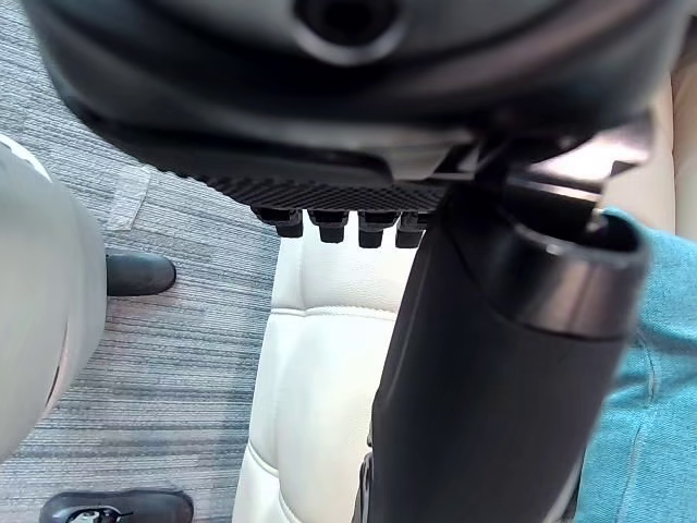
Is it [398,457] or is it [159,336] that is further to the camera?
[159,336]

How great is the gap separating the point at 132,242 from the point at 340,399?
432mm

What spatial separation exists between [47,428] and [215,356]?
0.753ft

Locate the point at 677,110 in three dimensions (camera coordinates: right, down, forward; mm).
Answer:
(473, -254, 470)

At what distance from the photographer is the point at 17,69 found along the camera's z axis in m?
0.447

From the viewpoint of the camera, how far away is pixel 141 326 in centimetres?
50.0

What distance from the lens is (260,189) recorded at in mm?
70

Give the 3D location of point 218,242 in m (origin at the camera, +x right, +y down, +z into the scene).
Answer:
(-0.244, -0.065, 0.553)

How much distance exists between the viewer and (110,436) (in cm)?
47.6

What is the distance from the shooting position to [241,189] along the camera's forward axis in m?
0.071

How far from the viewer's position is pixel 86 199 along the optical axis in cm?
47.9

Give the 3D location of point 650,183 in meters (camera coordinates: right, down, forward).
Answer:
(0.368, -0.123, 0.407)

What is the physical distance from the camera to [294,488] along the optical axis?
0.309 m

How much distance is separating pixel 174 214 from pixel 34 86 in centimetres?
25.6

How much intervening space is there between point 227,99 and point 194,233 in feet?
1.835

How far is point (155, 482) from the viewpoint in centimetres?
49.7

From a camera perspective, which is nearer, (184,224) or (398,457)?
(398,457)

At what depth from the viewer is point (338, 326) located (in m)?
0.303

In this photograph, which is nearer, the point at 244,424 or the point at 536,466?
the point at 536,466

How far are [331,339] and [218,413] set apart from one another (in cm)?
35.7

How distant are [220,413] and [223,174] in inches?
22.67
